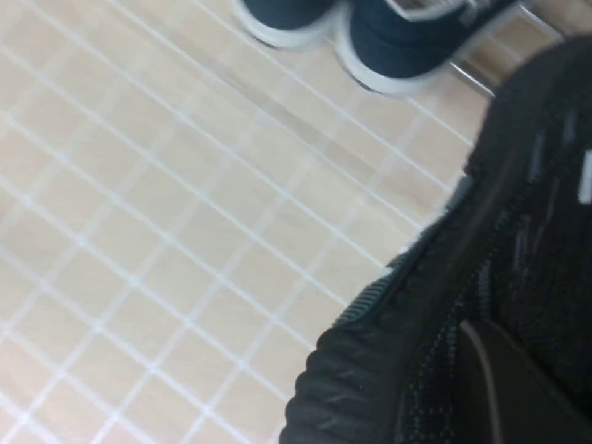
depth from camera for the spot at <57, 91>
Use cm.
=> 41.1 cm
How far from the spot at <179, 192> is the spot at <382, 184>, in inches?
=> 5.9 in
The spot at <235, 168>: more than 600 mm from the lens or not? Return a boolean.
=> false
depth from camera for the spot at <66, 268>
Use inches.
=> 15.4 in
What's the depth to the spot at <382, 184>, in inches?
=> 16.4 in
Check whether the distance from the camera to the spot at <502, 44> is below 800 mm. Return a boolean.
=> true
